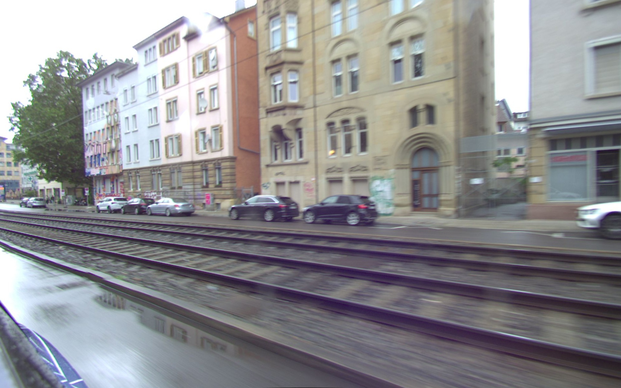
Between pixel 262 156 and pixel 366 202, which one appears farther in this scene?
pixel 262 156

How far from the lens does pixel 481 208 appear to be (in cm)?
1529

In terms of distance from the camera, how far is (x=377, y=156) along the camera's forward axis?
59.8 feet

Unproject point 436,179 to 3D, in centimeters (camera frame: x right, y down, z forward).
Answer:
(685, -66, 1687)

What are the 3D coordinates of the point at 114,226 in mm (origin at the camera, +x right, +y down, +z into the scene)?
(-7744, 1312, 13027)

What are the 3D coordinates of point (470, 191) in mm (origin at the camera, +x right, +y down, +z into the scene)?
(8946, -85, 17544)

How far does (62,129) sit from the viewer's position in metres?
47.1

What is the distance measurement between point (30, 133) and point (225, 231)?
50649mm

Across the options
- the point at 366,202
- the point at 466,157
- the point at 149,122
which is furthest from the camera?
the point at 149,122

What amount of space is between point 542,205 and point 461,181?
11.2ft

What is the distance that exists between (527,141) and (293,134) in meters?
13.1

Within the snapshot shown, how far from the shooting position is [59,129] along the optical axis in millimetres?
46879

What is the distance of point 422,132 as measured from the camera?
1667 cm

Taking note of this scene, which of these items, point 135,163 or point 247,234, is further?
point 135,163

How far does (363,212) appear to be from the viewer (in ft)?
48.0

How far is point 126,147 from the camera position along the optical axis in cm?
3728

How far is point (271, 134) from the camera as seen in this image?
76.5 feet

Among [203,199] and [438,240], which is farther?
[203,199]

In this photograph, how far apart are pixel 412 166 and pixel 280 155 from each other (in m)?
9.24

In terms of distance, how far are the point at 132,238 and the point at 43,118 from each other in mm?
48016

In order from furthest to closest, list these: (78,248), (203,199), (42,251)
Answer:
(203,199) > (78,248) > (42,251)

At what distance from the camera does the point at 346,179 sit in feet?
63.8

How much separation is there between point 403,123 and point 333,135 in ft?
18.3
